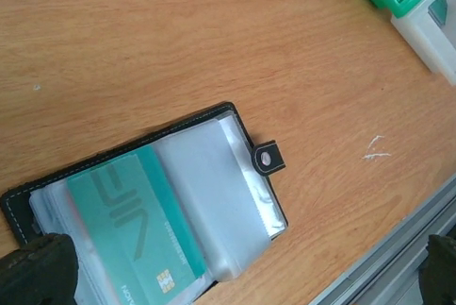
Moving the gripper left: does that take it away from the teal-green credit card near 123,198? Reply YES or NO. -> NO
With the card holder near 255,161 as the goal, is the required motion of the teal-green credit card to the left or to the right in the image? -> right
Does pushing the gripper 2.7 inches ahead make its fingertips undershoot the teal-green credit card? Reply YES or NO. -> YES
would the gripper's fingertips end up beyond the card holder near 255,161 after going 7 inches forward? Reply YES or NO. -> YES
